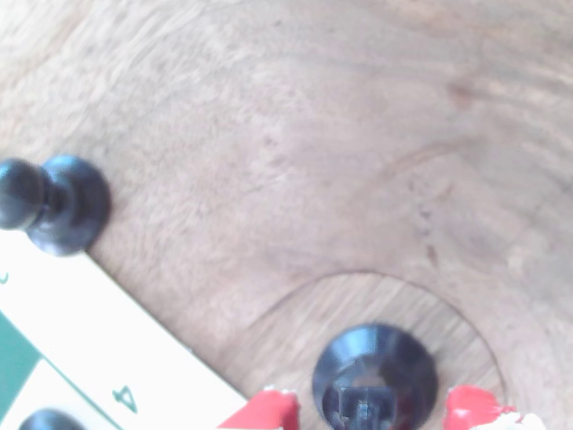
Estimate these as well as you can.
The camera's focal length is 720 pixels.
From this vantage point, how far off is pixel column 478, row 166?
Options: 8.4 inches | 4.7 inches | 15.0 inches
4.7 inches
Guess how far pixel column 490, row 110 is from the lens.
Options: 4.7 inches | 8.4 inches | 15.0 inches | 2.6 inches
4.7 inches
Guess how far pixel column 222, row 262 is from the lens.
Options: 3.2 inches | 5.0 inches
5.0 inches
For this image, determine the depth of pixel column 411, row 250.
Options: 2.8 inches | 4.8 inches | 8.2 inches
4.8 inches
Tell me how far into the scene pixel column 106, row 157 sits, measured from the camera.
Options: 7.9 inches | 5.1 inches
5.1 inches
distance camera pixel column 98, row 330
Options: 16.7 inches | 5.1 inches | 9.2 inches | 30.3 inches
5.1 inches
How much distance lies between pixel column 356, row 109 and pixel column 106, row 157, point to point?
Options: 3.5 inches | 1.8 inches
1.8 inches
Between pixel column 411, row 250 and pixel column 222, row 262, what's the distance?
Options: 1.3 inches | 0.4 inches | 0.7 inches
1.3 inches
